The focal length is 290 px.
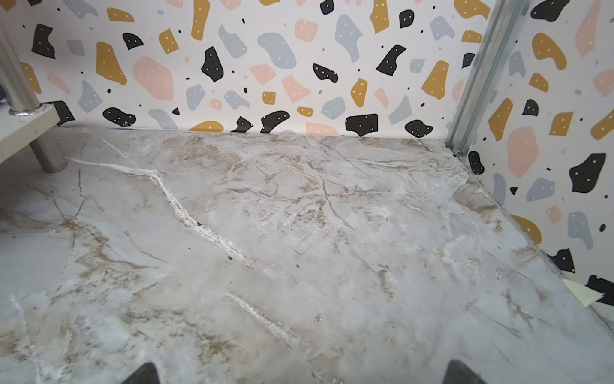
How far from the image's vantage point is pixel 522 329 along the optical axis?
219mm

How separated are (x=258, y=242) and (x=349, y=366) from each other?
13.0 centimetres

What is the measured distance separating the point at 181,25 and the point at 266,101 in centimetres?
15.0

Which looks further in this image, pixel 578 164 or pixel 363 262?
pixel 578 164

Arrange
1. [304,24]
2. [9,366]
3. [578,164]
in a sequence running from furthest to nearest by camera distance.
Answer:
[304,24]
[578,164]
[9,366]

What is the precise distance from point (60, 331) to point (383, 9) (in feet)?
1.592

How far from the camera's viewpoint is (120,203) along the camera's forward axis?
0.302 metres

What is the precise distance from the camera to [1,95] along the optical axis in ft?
1.035

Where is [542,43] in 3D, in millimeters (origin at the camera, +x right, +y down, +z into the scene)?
(297, -175, 382)

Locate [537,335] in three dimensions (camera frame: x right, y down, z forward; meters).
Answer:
(0.175, 0.102, 0.216)

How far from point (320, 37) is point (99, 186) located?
0.343 m

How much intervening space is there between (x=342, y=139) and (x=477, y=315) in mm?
299

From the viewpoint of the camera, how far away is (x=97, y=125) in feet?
1.569

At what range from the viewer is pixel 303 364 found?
18.5cm

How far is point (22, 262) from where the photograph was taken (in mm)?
234

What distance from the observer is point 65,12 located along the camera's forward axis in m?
0.399

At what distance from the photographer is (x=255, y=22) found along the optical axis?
42.1 cm

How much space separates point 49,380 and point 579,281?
47.7 cm

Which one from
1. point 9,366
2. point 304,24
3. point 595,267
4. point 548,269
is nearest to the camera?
point 9,366

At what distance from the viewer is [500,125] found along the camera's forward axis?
0.442m

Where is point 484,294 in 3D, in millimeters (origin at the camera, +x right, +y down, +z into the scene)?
(150, 81, 242)

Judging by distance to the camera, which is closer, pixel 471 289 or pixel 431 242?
pixel 471 289
